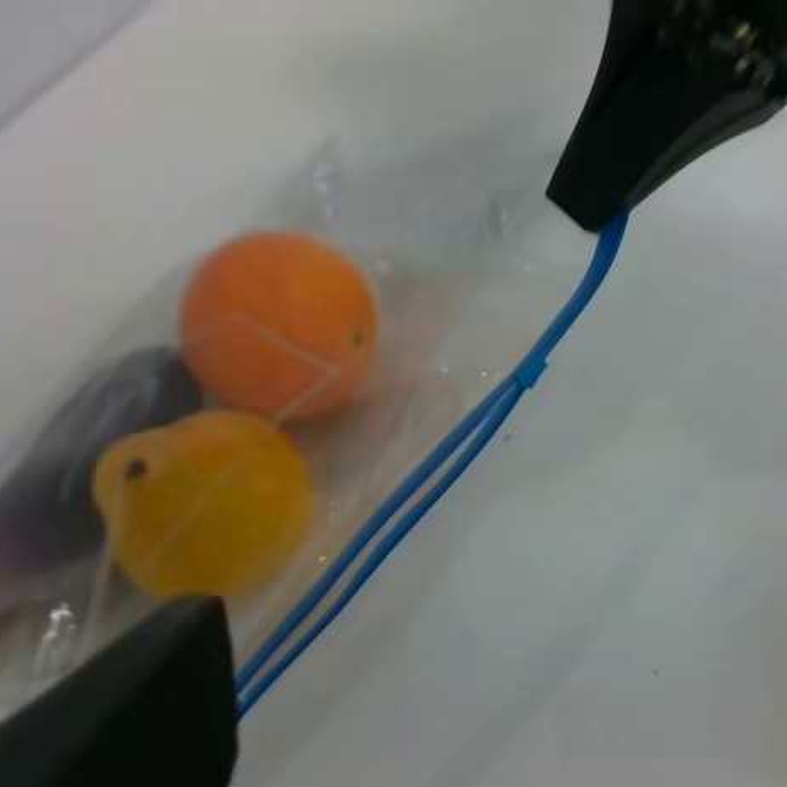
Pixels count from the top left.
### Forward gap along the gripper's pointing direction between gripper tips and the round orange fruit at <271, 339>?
Estimated 12.4 in.

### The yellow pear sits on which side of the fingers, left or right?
Hmm, left.

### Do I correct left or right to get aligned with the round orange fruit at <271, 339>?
Going by the photo, left.

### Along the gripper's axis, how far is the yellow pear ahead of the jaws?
The yellow pear: 9.9 in.

